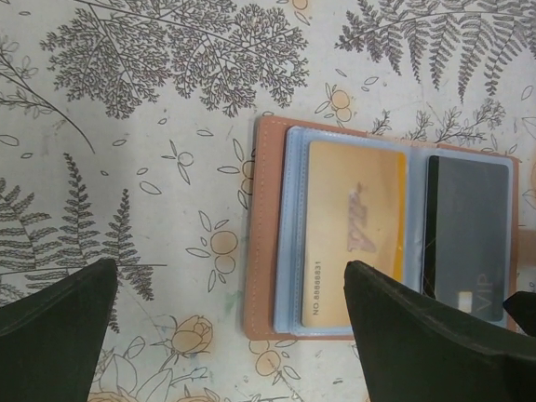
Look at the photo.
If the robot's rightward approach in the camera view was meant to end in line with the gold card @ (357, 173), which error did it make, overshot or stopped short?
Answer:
Stopped short.
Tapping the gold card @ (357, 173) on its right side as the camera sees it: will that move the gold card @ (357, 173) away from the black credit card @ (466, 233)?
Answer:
Yes.
